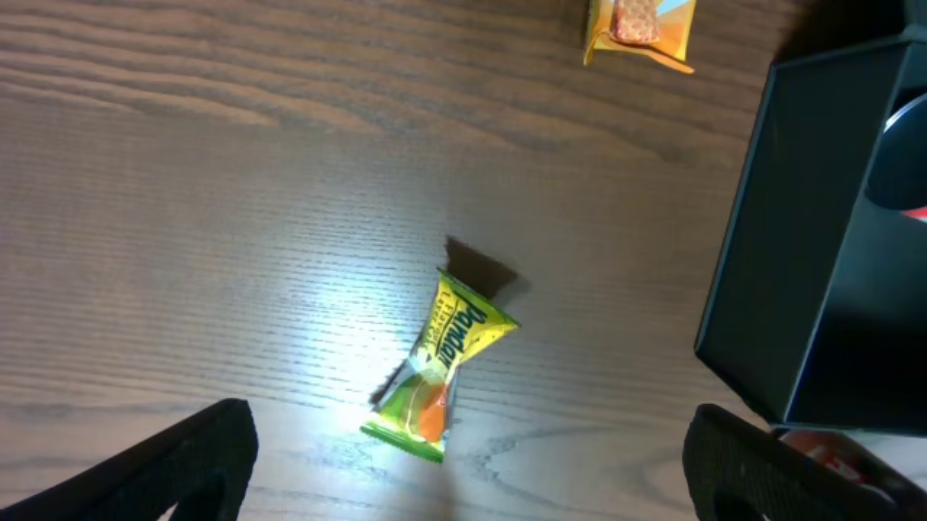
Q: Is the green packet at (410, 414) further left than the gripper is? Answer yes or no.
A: Yes.
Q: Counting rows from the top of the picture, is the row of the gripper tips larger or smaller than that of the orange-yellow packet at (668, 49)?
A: Larger.
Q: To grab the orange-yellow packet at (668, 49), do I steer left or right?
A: Right.
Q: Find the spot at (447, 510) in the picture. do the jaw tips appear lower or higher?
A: Higher.
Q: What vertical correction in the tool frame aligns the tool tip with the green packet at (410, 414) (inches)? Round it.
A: Down by 5 inches.
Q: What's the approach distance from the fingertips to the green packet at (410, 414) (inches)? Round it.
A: 6 inches.
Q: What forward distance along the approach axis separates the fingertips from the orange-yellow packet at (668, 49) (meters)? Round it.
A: 0.19 meters.
